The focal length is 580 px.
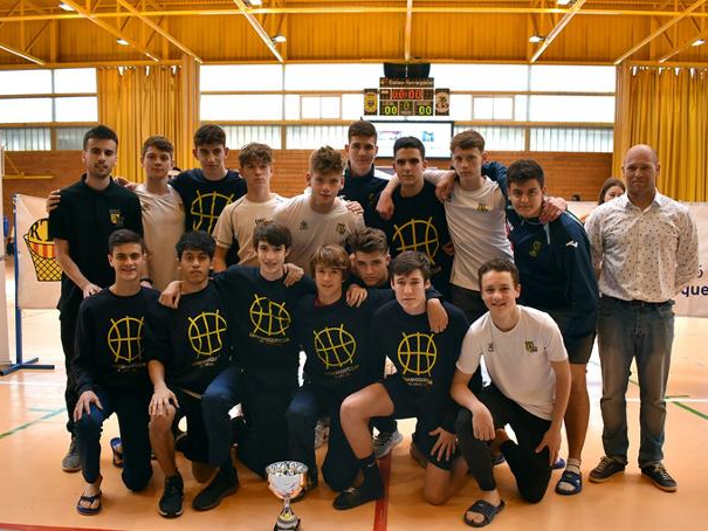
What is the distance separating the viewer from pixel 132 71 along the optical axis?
58.9ft

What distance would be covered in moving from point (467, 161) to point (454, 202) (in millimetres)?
307

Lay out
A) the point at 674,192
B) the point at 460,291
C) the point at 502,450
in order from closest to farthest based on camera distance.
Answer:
the point at 502,450
the point at 460,291
the point at 674,192

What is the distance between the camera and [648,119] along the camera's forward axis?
17028 mm

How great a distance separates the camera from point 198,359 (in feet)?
11.8

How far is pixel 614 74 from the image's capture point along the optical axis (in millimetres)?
17180

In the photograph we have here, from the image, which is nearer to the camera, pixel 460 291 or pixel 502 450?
pixel 502 450

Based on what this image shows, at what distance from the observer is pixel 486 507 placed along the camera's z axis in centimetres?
320

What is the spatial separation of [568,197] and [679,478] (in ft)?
50.5

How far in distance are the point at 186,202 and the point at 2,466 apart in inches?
83.8

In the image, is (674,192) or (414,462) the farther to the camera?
(674,192)

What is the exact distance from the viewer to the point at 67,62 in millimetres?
18283

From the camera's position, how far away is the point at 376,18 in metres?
17.1

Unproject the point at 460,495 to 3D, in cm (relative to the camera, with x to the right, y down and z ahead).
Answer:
(64, 138, 350)

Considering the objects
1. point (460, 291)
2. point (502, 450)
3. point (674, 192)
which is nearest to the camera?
point (502, 450)

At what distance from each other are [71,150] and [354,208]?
18.1 meters

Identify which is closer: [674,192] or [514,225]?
[514,225]

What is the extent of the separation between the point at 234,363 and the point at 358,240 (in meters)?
1.14

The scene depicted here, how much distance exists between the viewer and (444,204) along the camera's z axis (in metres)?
4.12

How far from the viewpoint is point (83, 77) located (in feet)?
60.6

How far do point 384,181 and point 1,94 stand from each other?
63.7ft

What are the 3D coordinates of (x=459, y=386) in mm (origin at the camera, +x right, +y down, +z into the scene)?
(609, 701, 3368)

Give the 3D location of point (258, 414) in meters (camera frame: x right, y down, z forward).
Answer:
(-0.60, 0.94, 3.65)
